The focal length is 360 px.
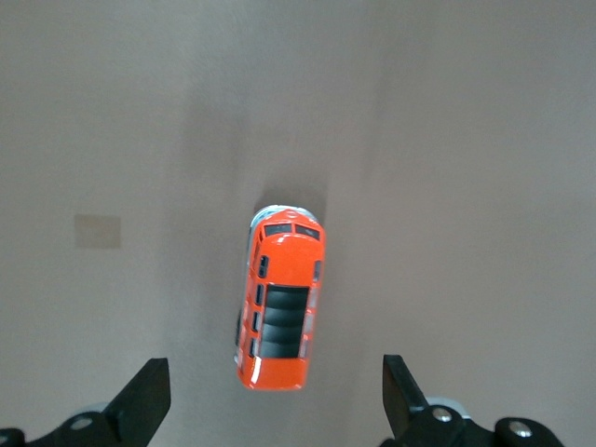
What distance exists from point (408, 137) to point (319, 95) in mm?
75

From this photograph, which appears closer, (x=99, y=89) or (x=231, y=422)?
(x=99, y=89)

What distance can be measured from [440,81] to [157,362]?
26.3 centimetres

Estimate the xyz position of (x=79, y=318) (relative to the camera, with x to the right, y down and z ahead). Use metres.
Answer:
(-0.156, 0.064, 0.252)

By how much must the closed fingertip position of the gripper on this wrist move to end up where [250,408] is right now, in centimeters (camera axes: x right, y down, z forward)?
(-3.1, 8.4, 12.7)

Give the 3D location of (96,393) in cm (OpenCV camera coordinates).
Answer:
(-15.1, 12.3, 26.4)

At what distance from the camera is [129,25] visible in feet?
0.735

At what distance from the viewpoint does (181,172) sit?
0.247 meters

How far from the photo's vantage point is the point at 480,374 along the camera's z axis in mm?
329

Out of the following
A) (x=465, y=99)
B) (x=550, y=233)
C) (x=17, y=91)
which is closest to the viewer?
(x=17, y=91)

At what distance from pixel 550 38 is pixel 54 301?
41.7cm

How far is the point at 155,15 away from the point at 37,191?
13.6cm

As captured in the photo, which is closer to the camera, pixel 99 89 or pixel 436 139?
pixel 99 89

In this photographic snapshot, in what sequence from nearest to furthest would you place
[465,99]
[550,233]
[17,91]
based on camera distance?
[17,91], [465,99], [550,233]

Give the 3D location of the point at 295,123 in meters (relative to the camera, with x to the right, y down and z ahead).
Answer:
(-0.004, -0.074, 0.255)

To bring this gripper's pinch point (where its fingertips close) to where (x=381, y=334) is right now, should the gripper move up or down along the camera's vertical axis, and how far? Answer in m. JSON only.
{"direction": "down", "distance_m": 0.028}

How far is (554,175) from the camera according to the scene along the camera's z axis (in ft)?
0.999

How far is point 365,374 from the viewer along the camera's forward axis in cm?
30.6

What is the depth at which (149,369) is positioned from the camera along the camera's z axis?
0.453ft

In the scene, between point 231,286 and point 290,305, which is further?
point 231,286

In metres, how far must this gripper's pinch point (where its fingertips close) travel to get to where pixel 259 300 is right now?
0.066

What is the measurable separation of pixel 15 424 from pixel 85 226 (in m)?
0.154

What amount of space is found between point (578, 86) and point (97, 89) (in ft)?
1.192

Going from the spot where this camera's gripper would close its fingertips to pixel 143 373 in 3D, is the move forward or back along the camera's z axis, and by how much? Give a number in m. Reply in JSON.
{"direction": "back", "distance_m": 0.030}

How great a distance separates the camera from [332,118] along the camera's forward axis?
10.22 inches

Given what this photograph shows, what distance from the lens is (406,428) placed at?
109 millimetres

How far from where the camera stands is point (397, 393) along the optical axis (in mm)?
125
